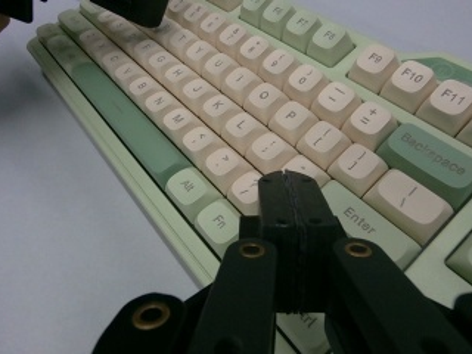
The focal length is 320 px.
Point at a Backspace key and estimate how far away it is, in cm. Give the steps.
Position in the image: (432, 164)
Edge pixels: (418, 182), (445, 143)
Apparent size = √((445 - 418)² + (182 - 143)²) = 47 px
Real size ≈ 1.8 cm
Depth = focal length × real size / apparent size = 320 × 1.8 / 47 = 12.3 cm
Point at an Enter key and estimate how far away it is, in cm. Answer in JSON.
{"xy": [360, 214], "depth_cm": 11.8}
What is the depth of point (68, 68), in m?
0.206
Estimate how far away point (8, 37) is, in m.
0.296
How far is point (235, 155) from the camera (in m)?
0.142
